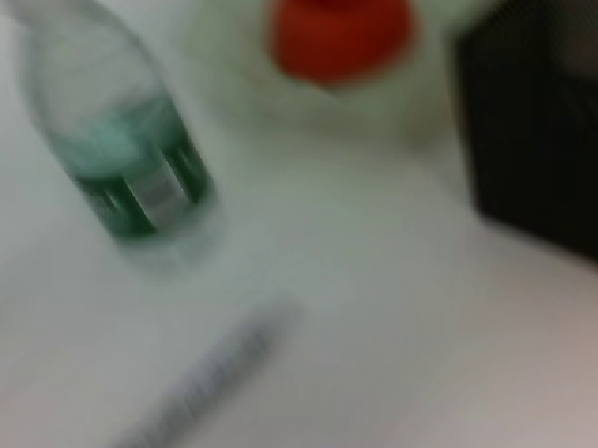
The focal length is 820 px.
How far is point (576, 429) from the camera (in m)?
0.291
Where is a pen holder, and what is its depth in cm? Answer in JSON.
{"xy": [567, 117], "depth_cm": 30.0}
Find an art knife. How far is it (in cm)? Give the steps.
Pixel: (200, 384)
Endpoints: (188, 375), (217, 406)
Span in pixels = sqrt((217 - 188)^2 + (406 - 375)^2) = 42 px
Real span ≈ 1.9 cm
Distance = focal length * real span / span in pixels = 820 * 1.9 / 42 = 37.1 cm
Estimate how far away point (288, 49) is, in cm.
47.1
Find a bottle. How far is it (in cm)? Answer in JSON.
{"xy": [113, 134], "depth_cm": 35.5}
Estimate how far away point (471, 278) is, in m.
0.346
